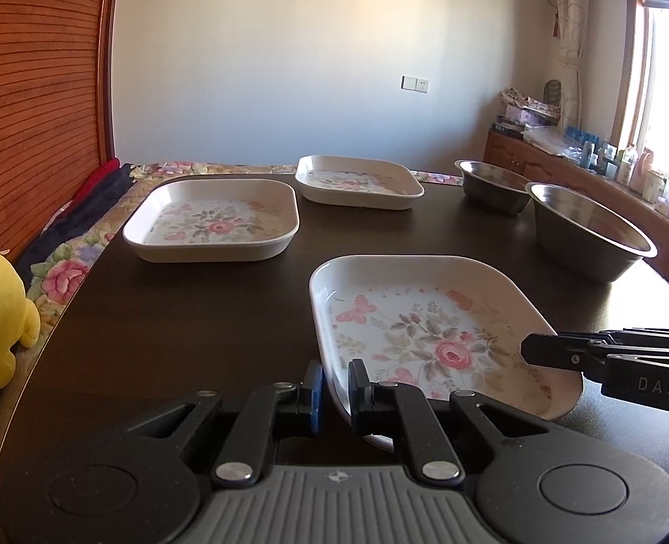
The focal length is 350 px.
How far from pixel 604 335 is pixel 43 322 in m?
0.718

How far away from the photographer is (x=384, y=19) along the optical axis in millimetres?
1612

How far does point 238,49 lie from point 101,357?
1986 mm

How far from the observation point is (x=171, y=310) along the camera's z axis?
0.678 feet

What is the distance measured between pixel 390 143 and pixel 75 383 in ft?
6.974

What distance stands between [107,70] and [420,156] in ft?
5.935

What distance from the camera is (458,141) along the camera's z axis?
2060mm

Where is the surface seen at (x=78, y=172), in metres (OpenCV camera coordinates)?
(-0.770, -0.309, 0.815)

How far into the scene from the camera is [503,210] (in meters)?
0.413

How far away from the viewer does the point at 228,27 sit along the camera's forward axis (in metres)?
1.534

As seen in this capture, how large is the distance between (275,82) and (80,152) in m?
1.255

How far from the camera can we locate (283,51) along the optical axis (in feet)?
5.463

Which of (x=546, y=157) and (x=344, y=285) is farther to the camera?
(x=546, y=157)

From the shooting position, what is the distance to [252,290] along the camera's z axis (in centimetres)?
23.1

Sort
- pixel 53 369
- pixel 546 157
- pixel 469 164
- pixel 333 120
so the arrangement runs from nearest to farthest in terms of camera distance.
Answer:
pixel 53 369
pixel 469 164
pixel 546 157
pixel 333 120

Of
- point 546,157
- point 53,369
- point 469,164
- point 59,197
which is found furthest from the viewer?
point 546,157

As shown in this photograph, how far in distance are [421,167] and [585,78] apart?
4.157 feet

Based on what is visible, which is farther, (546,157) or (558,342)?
(546,157)

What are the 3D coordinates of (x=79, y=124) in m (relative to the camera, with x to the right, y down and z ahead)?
(-0.762, -0.452, 0.773)

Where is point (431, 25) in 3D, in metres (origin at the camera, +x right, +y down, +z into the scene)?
(0.563, -1.477, 1.644)

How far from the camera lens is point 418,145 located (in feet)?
6.744

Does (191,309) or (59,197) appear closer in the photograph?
(191,309)

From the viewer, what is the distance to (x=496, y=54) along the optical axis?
1.750m
